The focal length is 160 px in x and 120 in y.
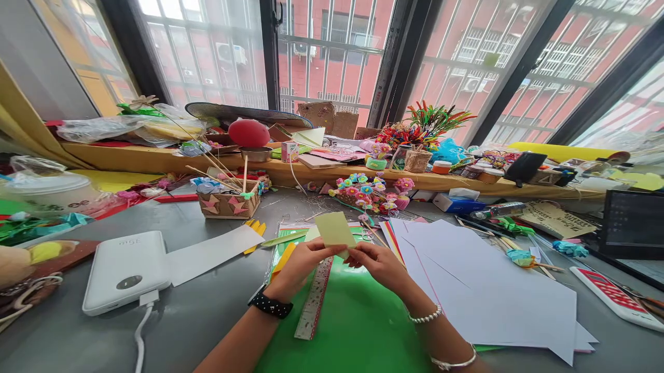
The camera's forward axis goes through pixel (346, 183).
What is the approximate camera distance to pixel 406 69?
90.0 cm

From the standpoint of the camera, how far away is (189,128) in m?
0.672

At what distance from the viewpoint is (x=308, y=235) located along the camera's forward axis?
0.382m

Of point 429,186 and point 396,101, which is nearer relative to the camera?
point 429,186

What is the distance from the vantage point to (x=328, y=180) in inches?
24.00

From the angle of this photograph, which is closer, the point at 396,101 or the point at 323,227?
the point at 323,227

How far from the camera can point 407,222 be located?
477 millimetres

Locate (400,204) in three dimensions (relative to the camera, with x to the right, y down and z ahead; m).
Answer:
(0.184, 0.095, 0.562)

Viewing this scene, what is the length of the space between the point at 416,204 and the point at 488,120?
1034 millimetres

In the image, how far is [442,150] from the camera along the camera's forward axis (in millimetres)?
757

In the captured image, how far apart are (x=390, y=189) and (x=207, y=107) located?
0.942 meters

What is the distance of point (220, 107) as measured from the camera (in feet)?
2.402

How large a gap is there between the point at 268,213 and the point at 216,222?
0.372 ft

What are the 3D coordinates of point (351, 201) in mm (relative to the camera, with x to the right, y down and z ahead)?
(16, 78, 544)

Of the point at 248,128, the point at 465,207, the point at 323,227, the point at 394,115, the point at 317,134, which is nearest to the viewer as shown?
the point at 323,227

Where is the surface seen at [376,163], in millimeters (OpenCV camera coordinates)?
(104, -96, 563)

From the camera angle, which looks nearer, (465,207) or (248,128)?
(248,128)

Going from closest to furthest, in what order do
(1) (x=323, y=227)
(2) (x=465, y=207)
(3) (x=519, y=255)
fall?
1. (1) (x=323, y=227)
2. (3) (x=519, y=255)
3. (2) (x=465, y=207)

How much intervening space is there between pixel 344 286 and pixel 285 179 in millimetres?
504

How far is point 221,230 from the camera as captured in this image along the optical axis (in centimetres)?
36.9

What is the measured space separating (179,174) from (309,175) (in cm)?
47.4

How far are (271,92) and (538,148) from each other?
179.4cm

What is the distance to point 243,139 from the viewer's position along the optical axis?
0.513 meters
